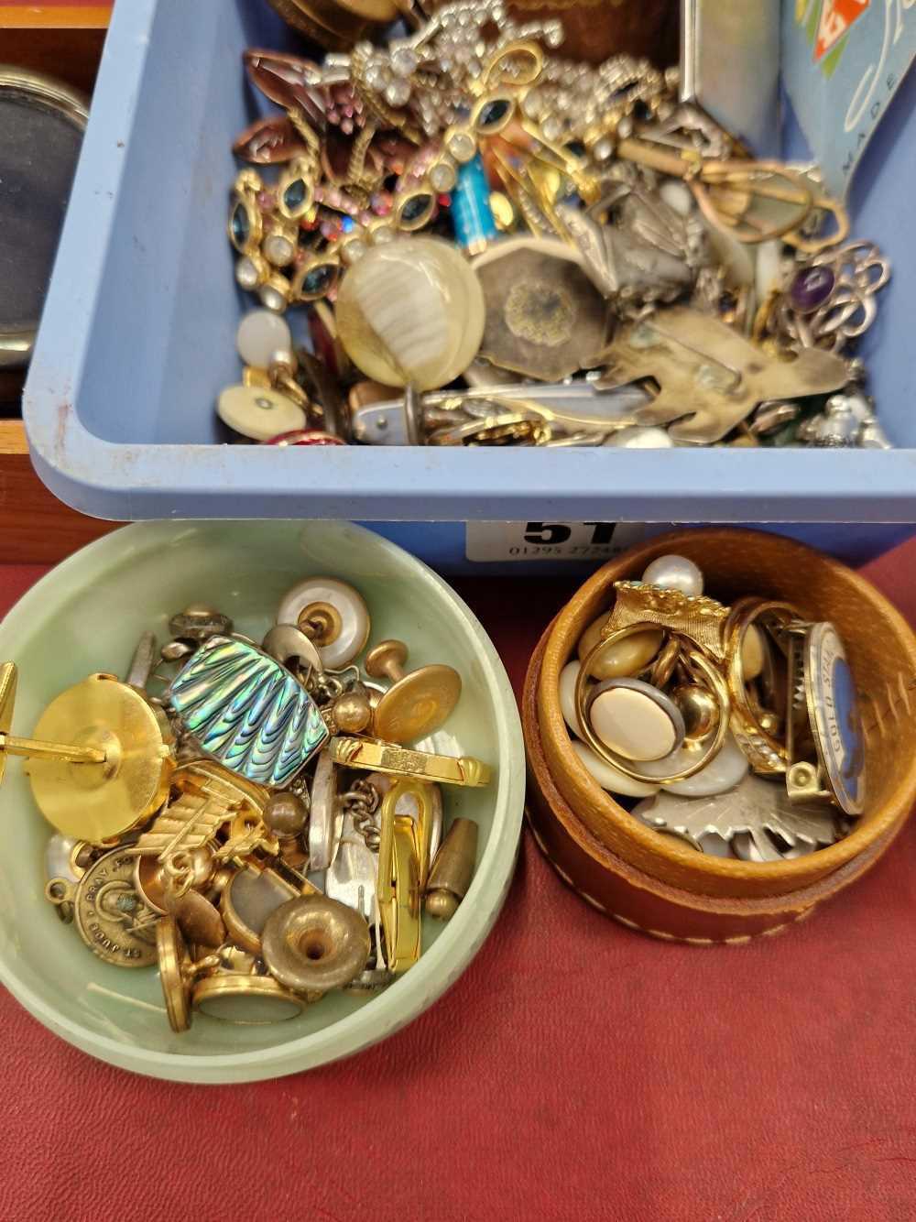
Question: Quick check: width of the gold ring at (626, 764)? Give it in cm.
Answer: About 2.4 cm.

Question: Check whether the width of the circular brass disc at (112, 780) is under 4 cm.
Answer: yes

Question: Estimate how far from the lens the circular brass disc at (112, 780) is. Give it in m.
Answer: Approximately 0.171 m.

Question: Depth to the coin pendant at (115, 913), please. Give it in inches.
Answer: Estimated at 6.7 in.

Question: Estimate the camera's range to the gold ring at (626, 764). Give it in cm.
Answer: 16.8 cm from the camera.

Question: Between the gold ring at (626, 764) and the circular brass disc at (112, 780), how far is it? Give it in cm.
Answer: ~8.0 cm

